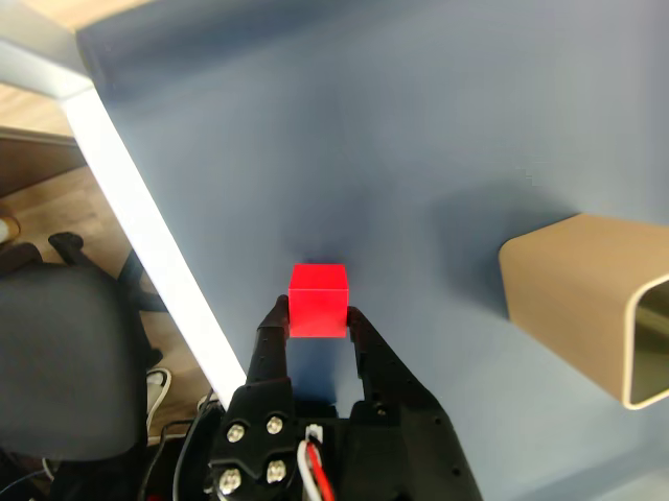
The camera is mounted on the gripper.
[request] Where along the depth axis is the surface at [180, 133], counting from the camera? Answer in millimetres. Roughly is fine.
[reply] Approximately 169 millimeters.
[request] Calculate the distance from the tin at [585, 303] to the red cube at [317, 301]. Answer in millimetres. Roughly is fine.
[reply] I get 136 millimeters.
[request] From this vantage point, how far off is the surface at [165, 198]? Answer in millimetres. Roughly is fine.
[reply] The depth is 176 millimeters.
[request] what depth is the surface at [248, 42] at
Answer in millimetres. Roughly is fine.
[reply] That's 161 millimeters.
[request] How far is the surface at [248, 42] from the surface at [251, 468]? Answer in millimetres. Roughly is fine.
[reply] Just about 213 millimeters.
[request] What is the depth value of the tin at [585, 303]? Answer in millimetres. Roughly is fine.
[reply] Close to 129 millimeters.
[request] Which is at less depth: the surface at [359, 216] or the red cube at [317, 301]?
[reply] The red cube at [317, 301] is closest.
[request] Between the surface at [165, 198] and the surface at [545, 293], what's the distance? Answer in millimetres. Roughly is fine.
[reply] 250 millimeters
